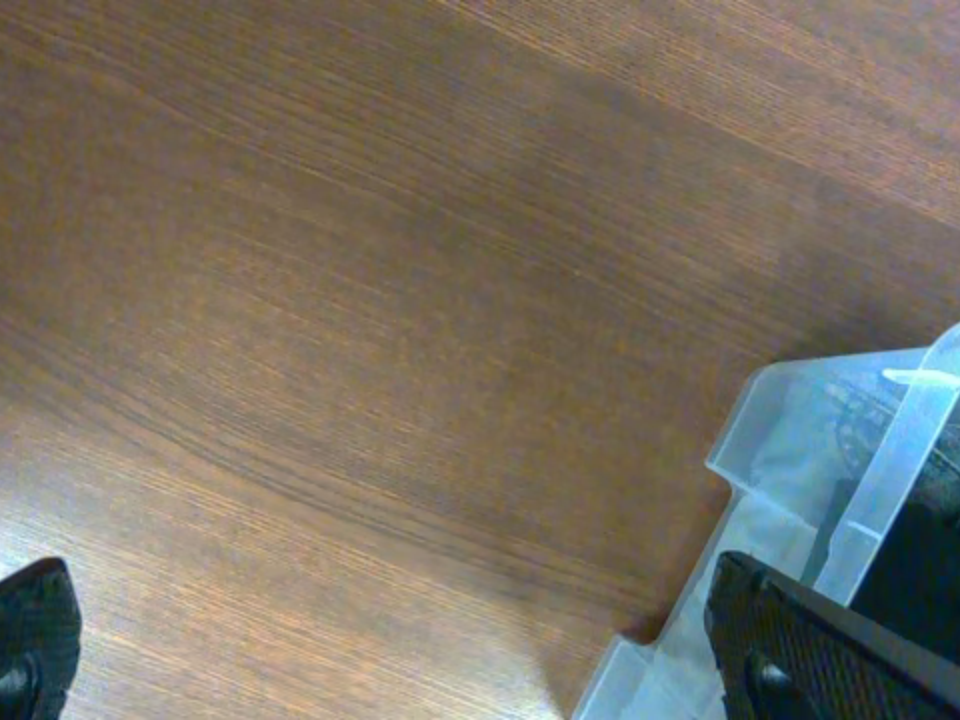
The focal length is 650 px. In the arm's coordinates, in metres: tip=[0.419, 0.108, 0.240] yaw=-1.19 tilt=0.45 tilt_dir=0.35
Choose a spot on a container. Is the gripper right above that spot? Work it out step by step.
Container: pixel (843, 421)
Spot straight below the gripper: (387, 421)
Error right in the picture ≈ 0.194 m
Error up in the picture ≈ 0.009 m
Picture right, in the arm's axes = (cos(yaw), sin(yaw)) = (cos(-1.19), sin(-1.19)) = (0.372, -0.928)
Picture up, in the arm's axes = (-sin(yaw), cos(yaw)) = (0.928, 0.372)
Move = error right × picture right + error up × picture up = 0.194 × (0.372, -0.928) + 0.009 × (0.928, 0.372) = (0.081, -0.177) m
Target = tip + move = (0.419, 0.108) + (0.081, -0.177) = (0.500, -0.069) m
Distance to move = √(0.081² + (-0.177)²) = 0.195 m
Lined up (within 0.02 m)? 0.195 ≥ 0.02, so no
